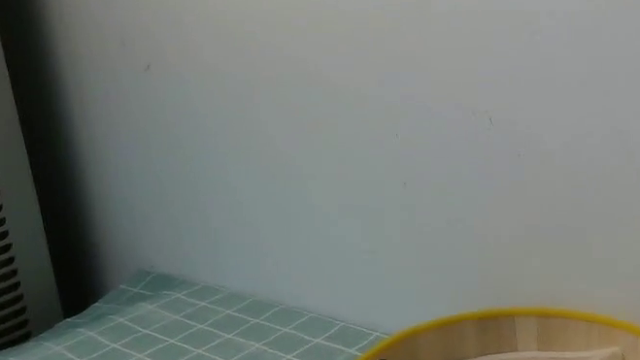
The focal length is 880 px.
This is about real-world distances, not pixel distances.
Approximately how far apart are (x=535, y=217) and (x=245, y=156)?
0.364 m

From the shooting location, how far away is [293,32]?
0.864 metres

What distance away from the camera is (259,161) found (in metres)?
0.957

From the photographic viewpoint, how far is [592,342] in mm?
706

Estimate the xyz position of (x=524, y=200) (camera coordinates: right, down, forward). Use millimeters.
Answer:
(171, 17, 729)

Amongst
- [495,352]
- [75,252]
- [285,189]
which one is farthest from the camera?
[75,252]

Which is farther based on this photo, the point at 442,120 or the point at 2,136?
the point at 2,136

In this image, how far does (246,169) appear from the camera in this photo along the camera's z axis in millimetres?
977

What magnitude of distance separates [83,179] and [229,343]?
0.411 meters

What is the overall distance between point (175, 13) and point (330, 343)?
0.402 m

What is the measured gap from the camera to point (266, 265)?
3.290 ft

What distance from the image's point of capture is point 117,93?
3.648ft

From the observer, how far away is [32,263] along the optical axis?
1.169 meters

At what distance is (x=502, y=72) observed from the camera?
0.711m

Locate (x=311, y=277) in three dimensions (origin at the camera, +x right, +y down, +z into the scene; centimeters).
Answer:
(-0.9, 10.6, 95.4)

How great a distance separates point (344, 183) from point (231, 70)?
185 mm

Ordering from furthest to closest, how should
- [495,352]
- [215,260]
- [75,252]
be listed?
[75,252] > [215,260] > [495,352]

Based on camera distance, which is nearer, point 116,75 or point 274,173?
point 274,173

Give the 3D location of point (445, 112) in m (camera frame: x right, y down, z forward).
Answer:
(0.109, -0.059, 0.762)

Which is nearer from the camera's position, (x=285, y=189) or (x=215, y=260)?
(x=285, y=189)

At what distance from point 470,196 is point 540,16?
0.568ft

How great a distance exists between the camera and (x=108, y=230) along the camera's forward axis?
4.047 ft

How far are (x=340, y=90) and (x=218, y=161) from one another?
0.223 m
